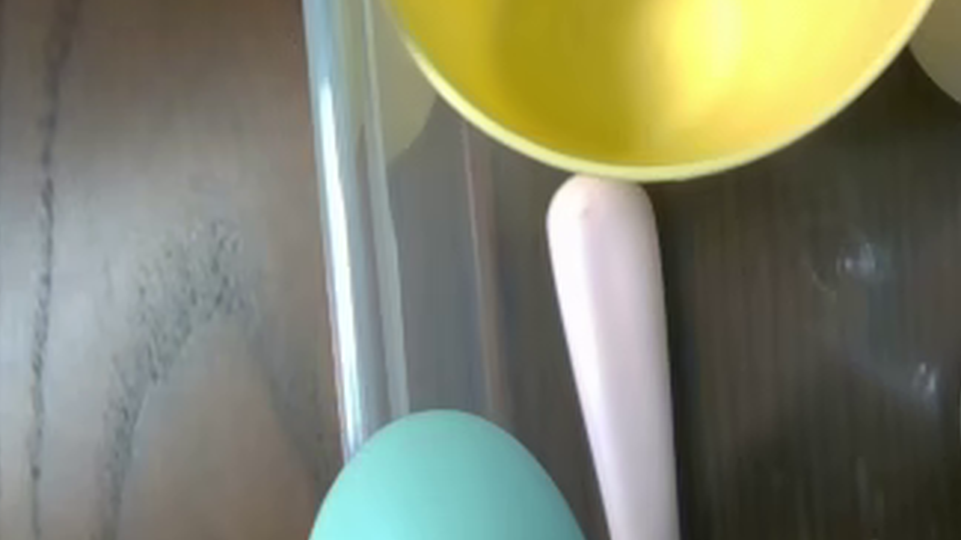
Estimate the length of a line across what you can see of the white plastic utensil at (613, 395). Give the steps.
Real span ≈ 1.8 cm
Edge pixels: (581, 401), (669, 386)
Span in pixels = √((669 − 581)² + (401 − 386)²) = 89 px
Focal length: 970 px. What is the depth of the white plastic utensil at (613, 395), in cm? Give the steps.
Depth = focal length × real span / span in pixels = 970 × 1.8 / 89 = 19.6 cm
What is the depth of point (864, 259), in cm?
20.1
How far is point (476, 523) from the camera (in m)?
0.086
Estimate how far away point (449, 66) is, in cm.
12.9
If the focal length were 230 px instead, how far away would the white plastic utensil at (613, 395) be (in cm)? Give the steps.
Depth = focal length × real span / span in pixels = 230 × 1.8 / 89 = 4.7 cm
